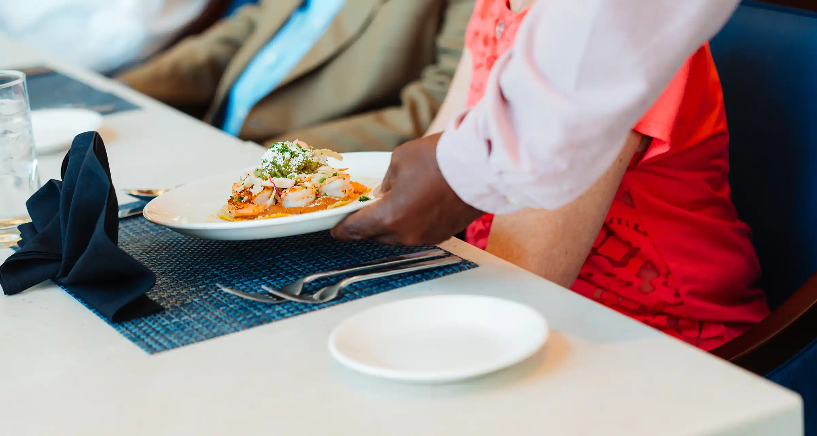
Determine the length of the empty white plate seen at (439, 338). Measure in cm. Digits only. 16
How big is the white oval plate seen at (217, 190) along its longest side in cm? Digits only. 22
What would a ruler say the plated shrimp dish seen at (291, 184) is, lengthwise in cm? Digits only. 13
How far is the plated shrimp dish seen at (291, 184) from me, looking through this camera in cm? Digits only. 115
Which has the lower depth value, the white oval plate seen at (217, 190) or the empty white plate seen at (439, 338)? empty white plate
